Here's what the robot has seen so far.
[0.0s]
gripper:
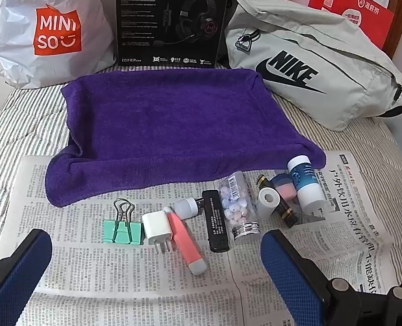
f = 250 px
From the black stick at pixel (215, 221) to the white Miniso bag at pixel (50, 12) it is 0.398 metres.
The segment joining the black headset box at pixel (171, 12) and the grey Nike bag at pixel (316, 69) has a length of 0.291 metres.
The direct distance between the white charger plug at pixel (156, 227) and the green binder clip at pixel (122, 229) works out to 0.041 metres.
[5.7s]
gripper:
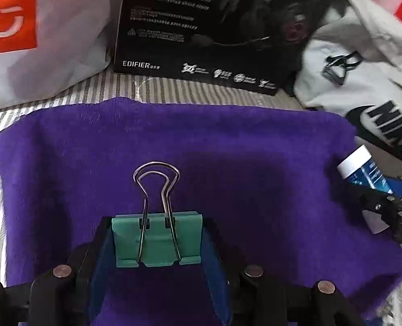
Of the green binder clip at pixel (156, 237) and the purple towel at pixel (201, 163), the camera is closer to the green binder clip.
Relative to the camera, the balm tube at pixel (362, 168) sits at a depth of 0.190 metres.
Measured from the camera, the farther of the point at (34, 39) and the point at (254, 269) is the point at (34, 39).
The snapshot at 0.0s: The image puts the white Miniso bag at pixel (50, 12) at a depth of 0.292 metres.
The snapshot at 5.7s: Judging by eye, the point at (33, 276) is 0.098 metres from the camera.
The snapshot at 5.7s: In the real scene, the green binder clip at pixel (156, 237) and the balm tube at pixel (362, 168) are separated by 0.186 metres, point to point.
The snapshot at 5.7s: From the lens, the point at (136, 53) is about 0.231 metres away.
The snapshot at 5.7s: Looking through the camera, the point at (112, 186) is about 0.171 metres away.
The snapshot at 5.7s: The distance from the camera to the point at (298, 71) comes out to 0.311 metres.
